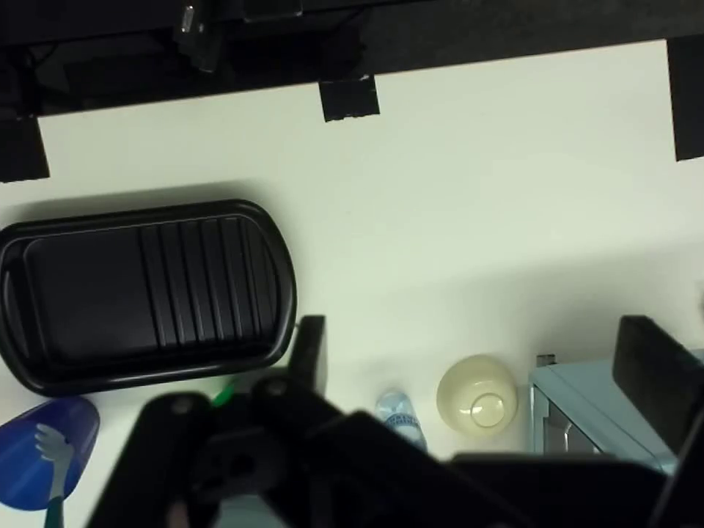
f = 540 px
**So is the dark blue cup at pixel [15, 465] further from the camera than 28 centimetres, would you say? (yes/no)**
yes

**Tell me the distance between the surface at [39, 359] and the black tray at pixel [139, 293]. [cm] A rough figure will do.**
Just about 10 centimetres.

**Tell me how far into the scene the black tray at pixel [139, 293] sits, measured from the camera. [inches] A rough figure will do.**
Roughly 19 inches.

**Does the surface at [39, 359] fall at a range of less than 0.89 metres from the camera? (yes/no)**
yes

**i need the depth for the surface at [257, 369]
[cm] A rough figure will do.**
Roughly 49 centimetres from the viewpoint.

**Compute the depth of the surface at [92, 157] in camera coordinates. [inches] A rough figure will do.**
I'd say 19 inches.

